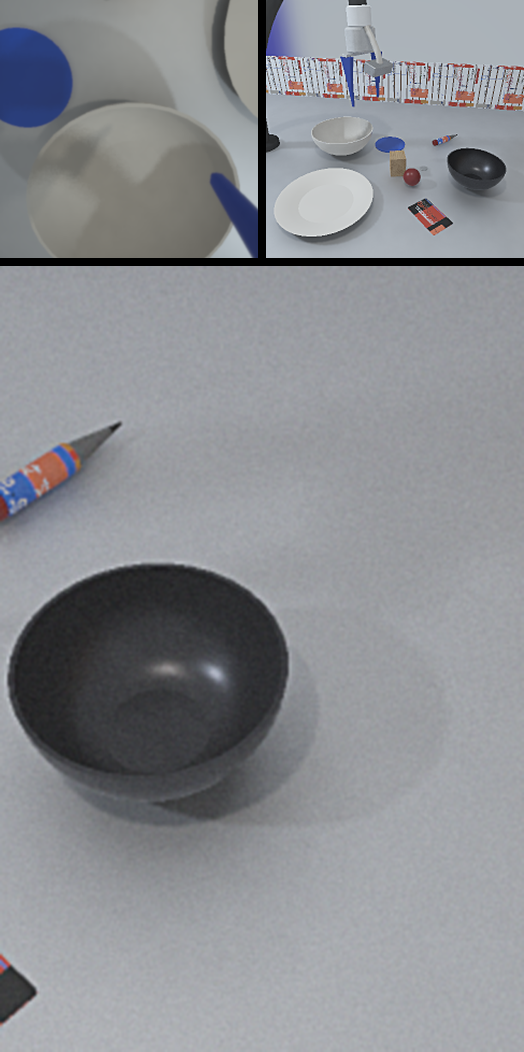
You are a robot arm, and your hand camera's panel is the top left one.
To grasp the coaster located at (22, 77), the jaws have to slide left.
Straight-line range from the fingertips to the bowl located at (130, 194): 20 centimetres.
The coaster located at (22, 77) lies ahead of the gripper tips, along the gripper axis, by 16 centimetres.
